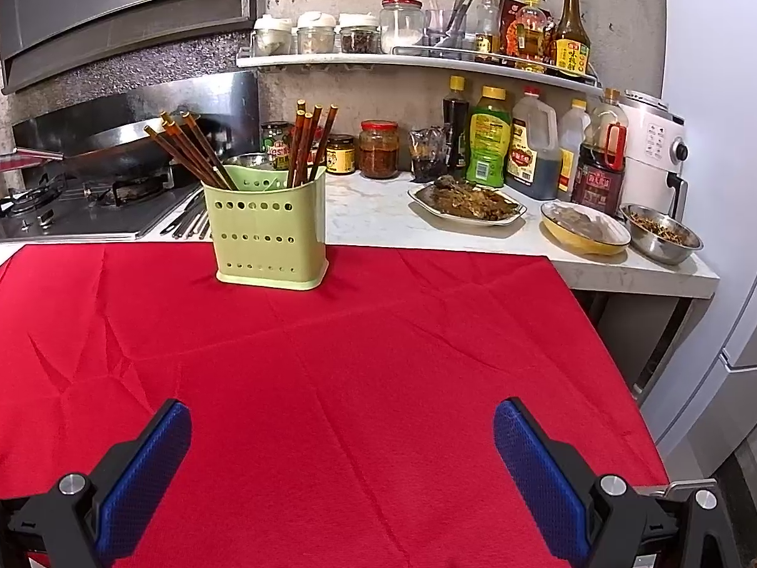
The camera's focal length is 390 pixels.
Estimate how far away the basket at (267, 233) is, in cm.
47.9
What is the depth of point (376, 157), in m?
0.832
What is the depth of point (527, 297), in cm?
45.7
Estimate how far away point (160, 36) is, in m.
0.717
